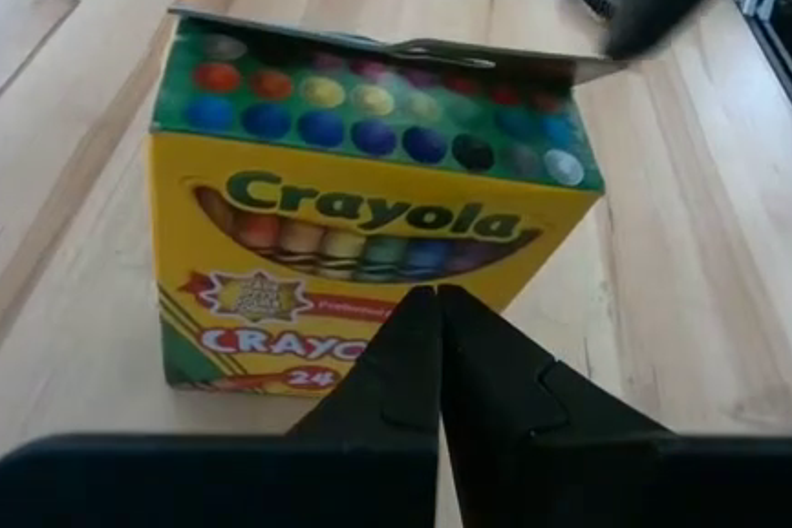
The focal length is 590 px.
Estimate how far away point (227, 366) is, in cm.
14.3
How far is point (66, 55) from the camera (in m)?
0.22
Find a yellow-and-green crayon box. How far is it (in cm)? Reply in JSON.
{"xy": [372, 168], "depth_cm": 8.9}
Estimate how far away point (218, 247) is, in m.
0.10
